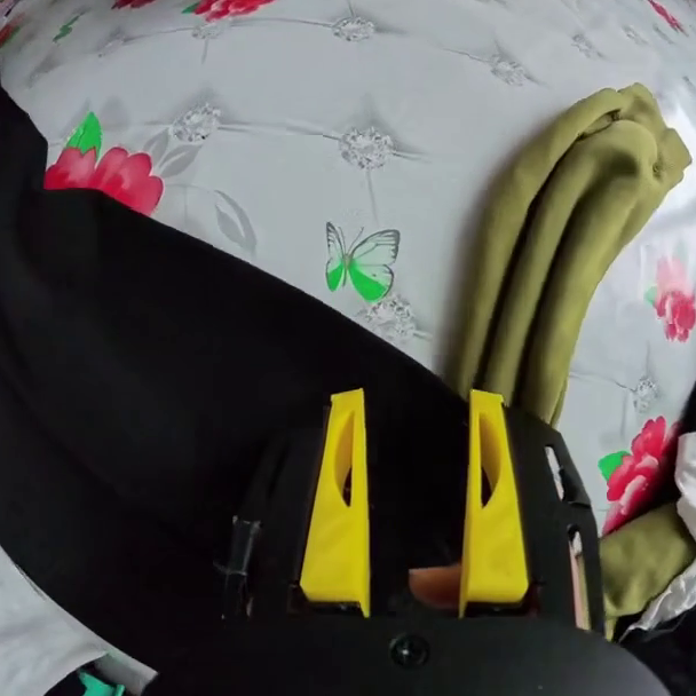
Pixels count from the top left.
<question>Check: the point at [530, 126] nearer than 360 mm to camera? True or false?</question>
<answer>true</answer>
<question>depth of the point at [321, 294]</question>
<answer>157 mm</answer>
<question>Quick one: depth of the point at [173, 186]?</question>
<answer>154 mm</answer>
<question>Give the depth of the point at [281, 276] relative to the camera.</question>
<answer>157 mm</answer>
<question>Distance from the point at [173, 186] to the point at [530, 126]?</question>
<answer>201 mm</answer>
<question>Estimate depth: the point at [498, 286].</question>
<answer>140 mm</answer>
<question>Looking at this photo, what's the depth of the point at [460, 347]?</question>
<answer>148 mm</answer>
